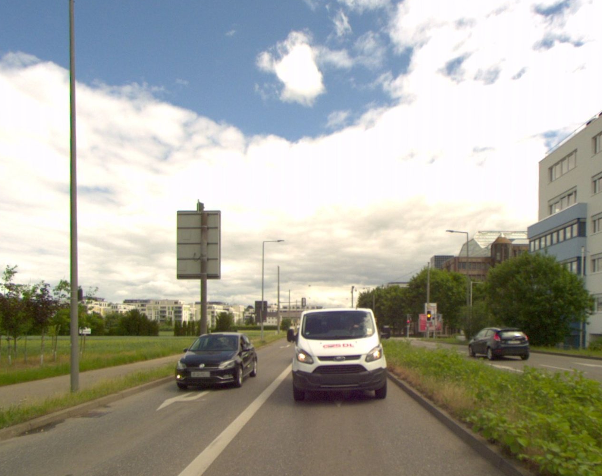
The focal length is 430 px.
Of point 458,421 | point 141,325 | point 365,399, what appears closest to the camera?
point 458,421

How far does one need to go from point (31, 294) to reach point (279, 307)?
133ft

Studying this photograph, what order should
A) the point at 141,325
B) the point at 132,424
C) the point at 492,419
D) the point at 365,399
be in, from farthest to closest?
the point at 141,325 → the point at 365,399 → the point at 132,424 → the point at 492,419

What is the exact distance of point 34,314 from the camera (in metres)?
25.7

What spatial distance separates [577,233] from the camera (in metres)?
45.1

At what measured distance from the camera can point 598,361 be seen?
16871 mm

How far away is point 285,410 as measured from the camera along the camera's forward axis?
27.2 ft

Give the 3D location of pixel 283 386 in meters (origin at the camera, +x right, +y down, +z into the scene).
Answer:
(-0.49, 4.16, 11.62)

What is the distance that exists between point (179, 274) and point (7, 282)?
14838mm

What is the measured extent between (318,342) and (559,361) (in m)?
14.5

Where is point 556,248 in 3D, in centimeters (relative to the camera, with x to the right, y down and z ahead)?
(2665, 112, 4403)

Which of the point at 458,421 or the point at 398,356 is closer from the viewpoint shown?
the point at 458,421

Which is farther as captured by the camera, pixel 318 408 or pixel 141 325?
pixel 141 325

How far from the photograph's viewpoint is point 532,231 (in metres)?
49.9

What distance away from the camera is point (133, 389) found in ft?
35.0

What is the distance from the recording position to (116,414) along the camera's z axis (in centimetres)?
839

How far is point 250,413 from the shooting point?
26.6ft

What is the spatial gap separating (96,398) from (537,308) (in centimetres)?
2316

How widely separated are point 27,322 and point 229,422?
979 inches

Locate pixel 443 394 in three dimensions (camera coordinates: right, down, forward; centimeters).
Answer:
(257, 280, 725)

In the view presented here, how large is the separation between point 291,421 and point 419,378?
3.74m

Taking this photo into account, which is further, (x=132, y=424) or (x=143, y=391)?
(x=143, y=391)

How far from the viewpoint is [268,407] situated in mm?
8559
